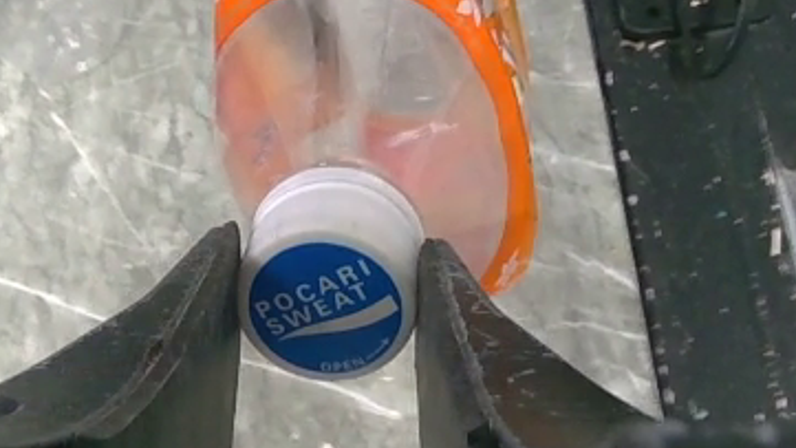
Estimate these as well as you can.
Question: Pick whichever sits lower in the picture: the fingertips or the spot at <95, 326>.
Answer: The spot at <95, 326>

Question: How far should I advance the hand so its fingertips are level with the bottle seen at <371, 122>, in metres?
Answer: Approx. 0.032 metres

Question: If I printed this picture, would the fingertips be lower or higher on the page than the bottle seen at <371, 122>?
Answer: Lower

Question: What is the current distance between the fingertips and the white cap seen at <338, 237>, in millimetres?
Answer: Approx. 15 millimetres

